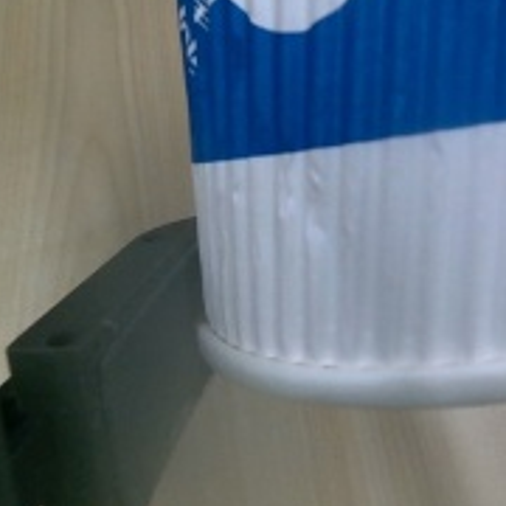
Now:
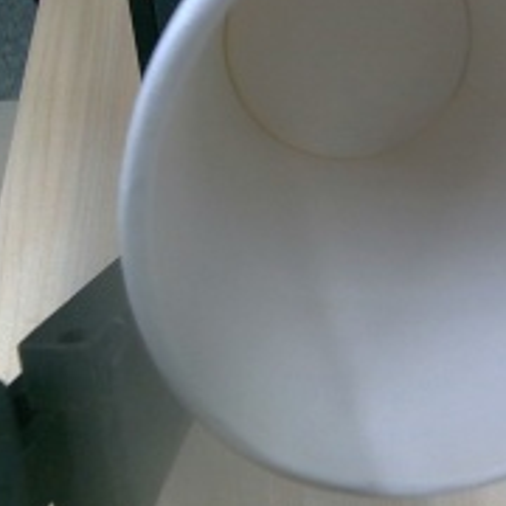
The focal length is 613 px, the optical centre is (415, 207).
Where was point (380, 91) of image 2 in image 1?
hidden
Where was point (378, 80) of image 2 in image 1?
out of view
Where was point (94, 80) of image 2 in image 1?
out of view
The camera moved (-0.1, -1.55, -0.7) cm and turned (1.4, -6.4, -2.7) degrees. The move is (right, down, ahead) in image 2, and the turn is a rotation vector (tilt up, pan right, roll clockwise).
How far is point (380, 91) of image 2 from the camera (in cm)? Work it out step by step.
Same point in image 1: hidden, so can't triangulate
Estimated depth ≈ 16.2 cm
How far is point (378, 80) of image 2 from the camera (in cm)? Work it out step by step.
Same point in image 1: out of view, so can't triangulate
Estimated depth ≈ 16.1 cm
